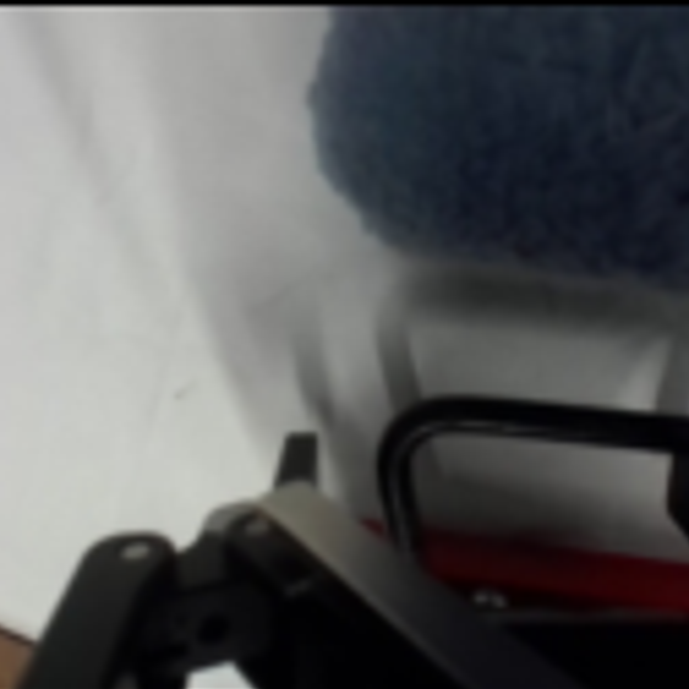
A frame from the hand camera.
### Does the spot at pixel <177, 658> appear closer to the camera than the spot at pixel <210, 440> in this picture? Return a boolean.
true

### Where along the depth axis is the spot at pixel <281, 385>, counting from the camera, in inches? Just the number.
6.8

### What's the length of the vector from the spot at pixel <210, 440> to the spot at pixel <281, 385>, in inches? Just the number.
1.1

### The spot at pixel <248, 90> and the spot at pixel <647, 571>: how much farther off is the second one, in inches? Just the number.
1.3

